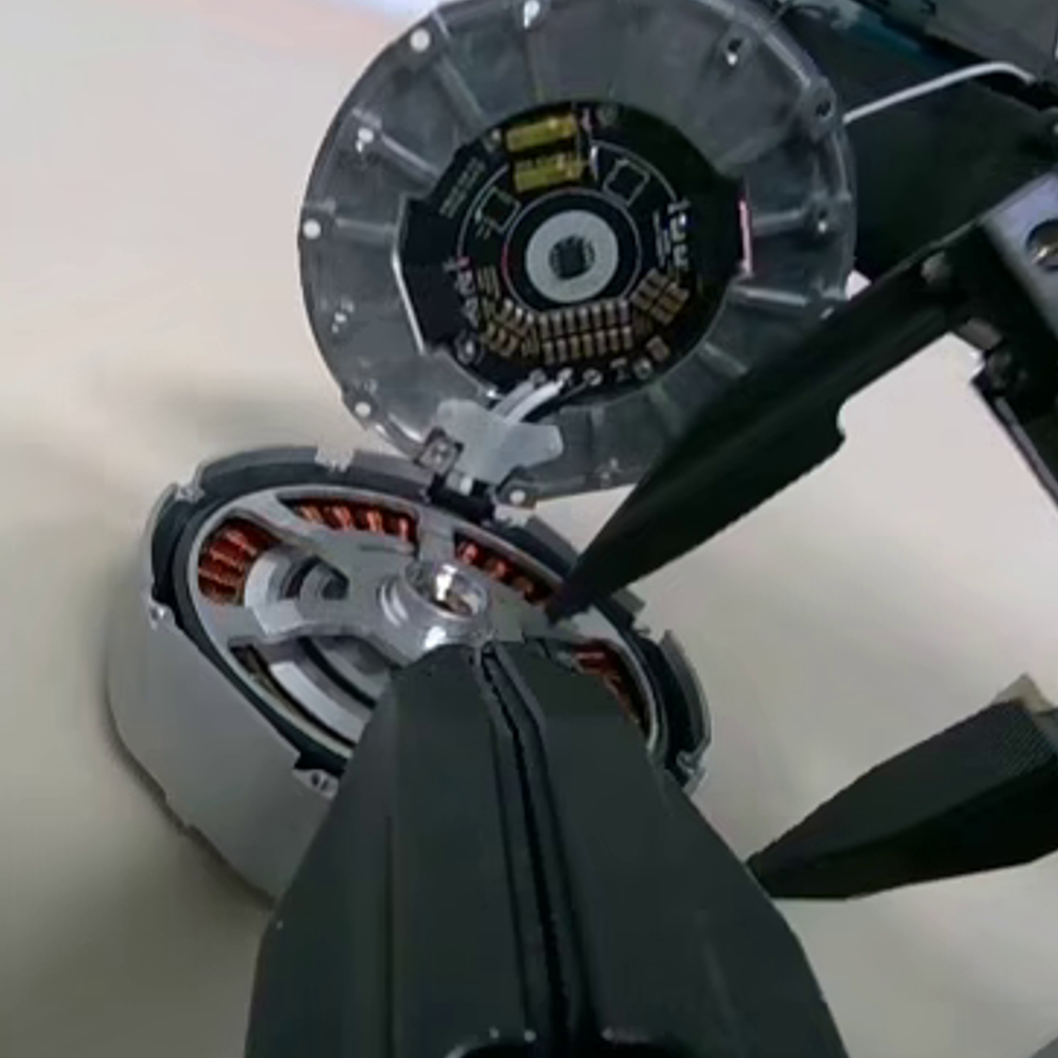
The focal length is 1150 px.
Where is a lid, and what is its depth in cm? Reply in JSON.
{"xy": [575, 217], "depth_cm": 16.7}
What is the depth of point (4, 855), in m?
0.152
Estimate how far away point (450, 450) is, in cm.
18.5
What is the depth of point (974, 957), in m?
0.208
